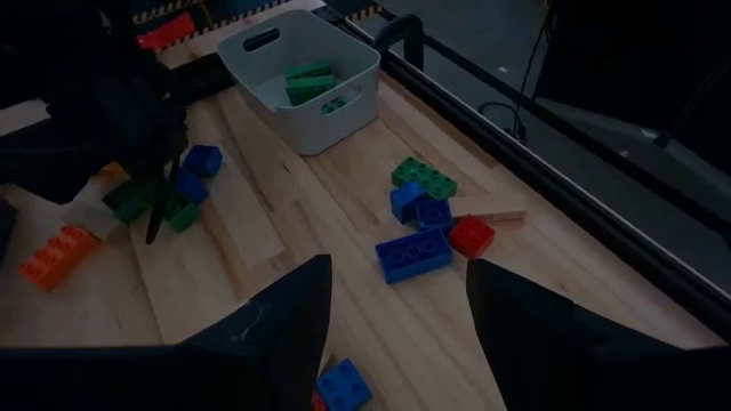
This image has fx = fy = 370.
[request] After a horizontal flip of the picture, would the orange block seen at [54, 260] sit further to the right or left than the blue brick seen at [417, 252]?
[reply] right
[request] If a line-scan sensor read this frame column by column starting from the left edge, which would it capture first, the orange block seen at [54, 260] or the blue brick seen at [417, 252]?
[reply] the orange block
